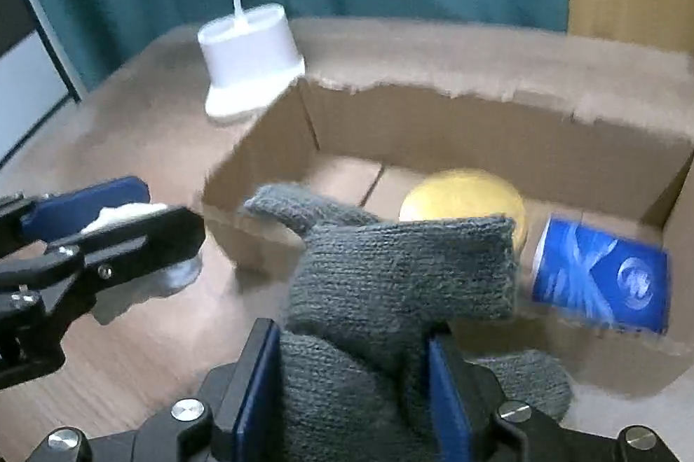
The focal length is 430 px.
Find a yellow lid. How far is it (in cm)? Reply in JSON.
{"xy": [458, 192], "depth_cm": 19.1}
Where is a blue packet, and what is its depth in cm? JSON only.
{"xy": [602, 277], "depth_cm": 18.9}
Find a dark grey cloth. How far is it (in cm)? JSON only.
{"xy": [373, 283], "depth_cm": 11.4}
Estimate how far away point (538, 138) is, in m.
0.226
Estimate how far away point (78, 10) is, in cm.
50.3
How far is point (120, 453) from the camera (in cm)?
6.7
